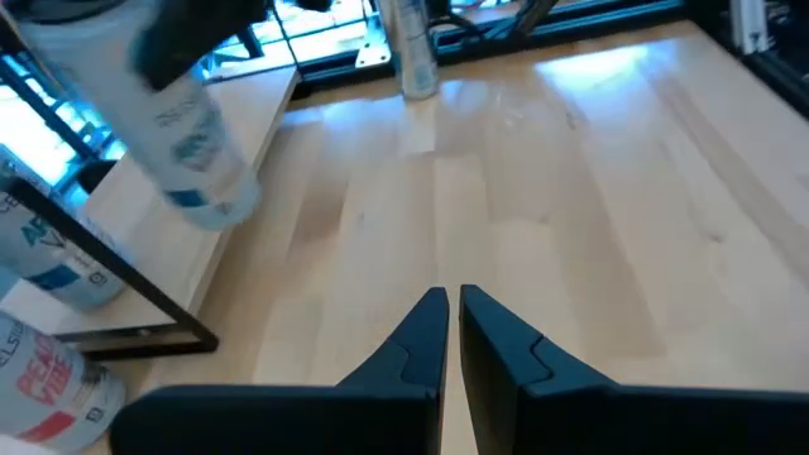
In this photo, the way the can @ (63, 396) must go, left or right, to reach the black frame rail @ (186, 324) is right.
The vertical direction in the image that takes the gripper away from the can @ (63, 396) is up.
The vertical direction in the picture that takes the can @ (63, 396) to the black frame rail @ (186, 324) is up.
